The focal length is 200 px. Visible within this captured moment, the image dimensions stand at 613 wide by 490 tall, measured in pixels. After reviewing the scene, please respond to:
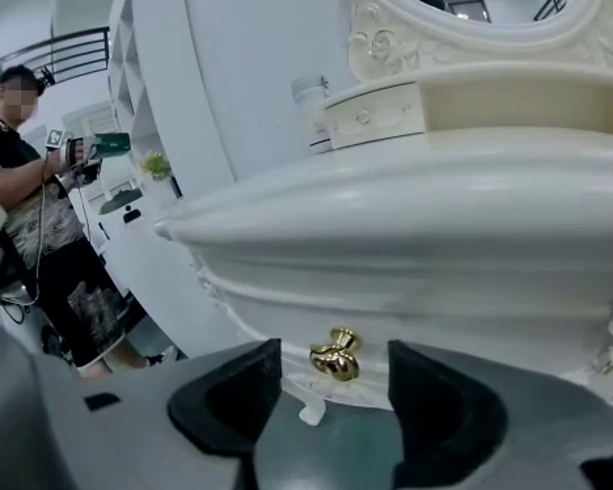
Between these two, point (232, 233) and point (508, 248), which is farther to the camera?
point (232, 233)

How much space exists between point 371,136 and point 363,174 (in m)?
0.300

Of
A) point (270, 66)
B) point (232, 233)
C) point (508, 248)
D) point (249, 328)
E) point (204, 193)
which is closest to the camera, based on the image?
point (508, 248)

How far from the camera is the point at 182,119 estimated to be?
64.4 centimetres

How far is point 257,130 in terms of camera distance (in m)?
0.641

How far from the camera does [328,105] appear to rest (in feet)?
1.013

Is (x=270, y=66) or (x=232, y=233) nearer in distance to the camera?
(x=232, y=233)

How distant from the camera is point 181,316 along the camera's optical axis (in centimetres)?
70.6

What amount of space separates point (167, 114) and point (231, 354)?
90.3 centimetres

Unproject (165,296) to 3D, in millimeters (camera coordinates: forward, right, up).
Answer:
(664, -536, -192)

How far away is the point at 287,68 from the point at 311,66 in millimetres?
83

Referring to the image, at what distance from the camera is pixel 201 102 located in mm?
679

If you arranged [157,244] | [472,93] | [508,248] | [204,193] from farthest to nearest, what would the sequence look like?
[204,193]
[157,244]
[472,93]
[508,248]

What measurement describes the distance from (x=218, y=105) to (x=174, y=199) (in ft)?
1.884

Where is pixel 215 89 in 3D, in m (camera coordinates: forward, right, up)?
(0.648, -0.384, 0.620)

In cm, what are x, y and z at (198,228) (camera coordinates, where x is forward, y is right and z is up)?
(10.7, -6.2, 0.9)

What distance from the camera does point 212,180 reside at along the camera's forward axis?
2.550ft

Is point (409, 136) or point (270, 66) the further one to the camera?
point (270, 66)

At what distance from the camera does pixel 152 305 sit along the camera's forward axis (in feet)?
2.051

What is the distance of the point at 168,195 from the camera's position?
3.361ft

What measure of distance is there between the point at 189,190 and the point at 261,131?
14.09 inches

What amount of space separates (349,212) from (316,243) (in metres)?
0.016

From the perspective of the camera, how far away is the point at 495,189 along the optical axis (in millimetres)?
29
